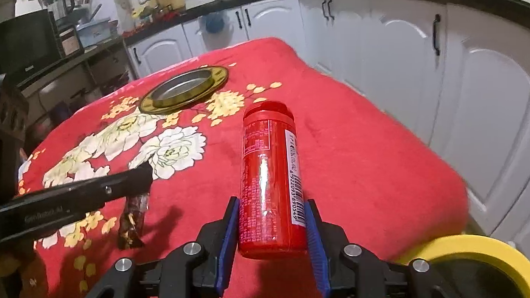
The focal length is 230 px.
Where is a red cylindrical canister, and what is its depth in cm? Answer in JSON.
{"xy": [270, 216], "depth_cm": 10.2}
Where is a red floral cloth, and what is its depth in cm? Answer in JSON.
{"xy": [371, 177], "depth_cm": 18.9}
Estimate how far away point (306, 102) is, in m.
0.301
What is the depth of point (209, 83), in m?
0.410
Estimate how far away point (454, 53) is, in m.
0.451
